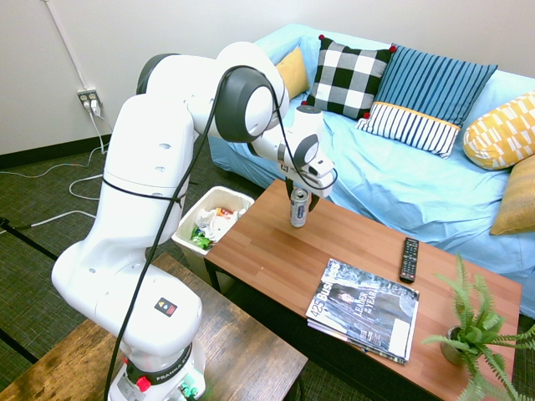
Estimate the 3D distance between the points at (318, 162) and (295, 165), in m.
0.119
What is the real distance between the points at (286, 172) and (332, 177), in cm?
16.2
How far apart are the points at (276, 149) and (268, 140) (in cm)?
3.0
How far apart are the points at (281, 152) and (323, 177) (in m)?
0.170
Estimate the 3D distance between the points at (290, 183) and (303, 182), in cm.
7.3
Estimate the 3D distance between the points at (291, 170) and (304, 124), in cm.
21.7
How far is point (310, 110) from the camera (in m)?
0.852
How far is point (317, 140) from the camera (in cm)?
85.2
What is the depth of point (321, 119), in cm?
87.3
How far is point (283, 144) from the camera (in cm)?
82.6
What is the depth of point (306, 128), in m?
0.838
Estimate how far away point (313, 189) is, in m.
0.992
